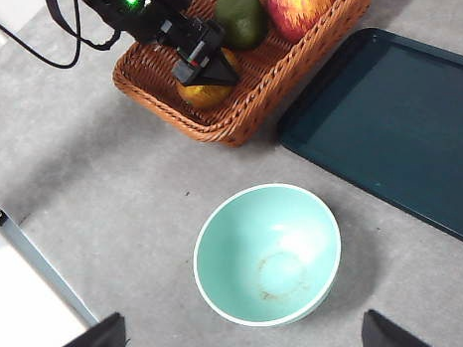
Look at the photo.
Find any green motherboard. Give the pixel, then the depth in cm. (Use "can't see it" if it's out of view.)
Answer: can't see it
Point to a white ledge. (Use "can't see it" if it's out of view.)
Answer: x=7, y=329
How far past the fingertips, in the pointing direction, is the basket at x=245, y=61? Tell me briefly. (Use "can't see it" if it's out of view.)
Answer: 44.2 cm.
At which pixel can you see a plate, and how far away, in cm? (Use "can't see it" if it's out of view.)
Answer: x=424, y=130, 40.8 cm
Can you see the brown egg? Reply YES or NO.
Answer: NO
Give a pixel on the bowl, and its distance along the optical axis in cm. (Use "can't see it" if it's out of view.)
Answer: x=268, y=255, 40.8 cm
